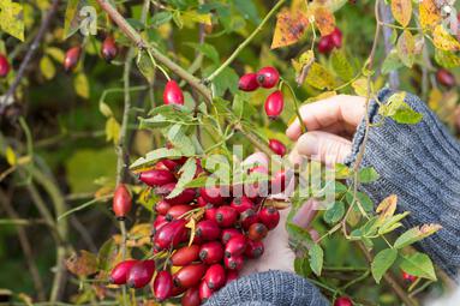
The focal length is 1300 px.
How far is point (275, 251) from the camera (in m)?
1.009
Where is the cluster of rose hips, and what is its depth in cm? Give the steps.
Location: (202, 241)
Edges: (114, 283), (285, 178)
Apparent size = sqrt((285 - 114)^2 + (283 - 178)^2) = 201 px
Real size ≈ 14.8 cm
Depth = focal length * real size / apparent size = 1300 * 14.8 / 201 = 95.7 cm
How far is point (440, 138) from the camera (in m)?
1.069
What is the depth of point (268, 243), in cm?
101.2
